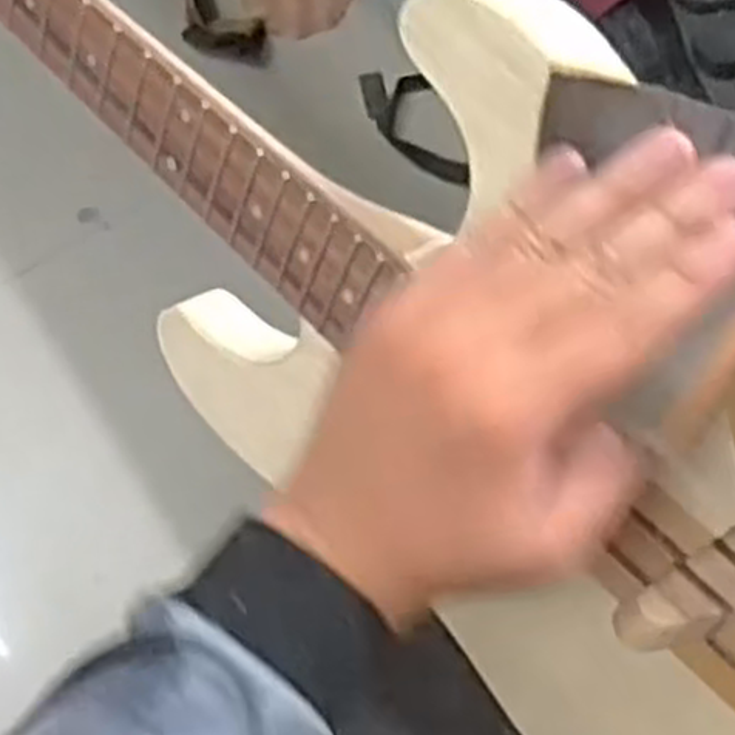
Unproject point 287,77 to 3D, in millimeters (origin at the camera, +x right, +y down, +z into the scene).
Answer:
(-88, -320, 1307)

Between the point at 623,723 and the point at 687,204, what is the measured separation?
228 mm

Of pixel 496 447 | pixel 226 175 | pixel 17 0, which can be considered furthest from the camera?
pixel 17 0

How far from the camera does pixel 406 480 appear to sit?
0.37 metres

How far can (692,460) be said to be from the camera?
42.0 centimetres

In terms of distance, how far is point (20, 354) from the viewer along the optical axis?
121.7 centimetres

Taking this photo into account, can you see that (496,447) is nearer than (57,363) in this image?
Yes

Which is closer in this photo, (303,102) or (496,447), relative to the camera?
(496,447)

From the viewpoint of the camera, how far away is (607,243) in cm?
37.7

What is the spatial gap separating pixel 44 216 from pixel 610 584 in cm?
94.3

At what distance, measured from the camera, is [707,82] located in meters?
0.85

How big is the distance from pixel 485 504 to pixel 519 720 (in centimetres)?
20.2

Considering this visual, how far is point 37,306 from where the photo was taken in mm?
1231

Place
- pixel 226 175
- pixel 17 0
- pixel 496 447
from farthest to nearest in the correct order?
1. pixel 17 0
2. pixel 226 175
3. pixel 496 447

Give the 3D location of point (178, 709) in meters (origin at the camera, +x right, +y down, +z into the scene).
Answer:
(-0.058, 0.105, 0.375)

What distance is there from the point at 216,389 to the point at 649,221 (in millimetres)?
273

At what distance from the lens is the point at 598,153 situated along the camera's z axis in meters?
0.39

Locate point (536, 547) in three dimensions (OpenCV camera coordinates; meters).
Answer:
(0.052, 0.055, 0.371)

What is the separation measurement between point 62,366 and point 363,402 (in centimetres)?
87.4

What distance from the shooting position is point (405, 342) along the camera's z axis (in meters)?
0.38

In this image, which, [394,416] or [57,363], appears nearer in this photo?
[394,416]

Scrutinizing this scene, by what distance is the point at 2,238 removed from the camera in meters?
1.25

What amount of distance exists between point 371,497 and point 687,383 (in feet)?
0.35
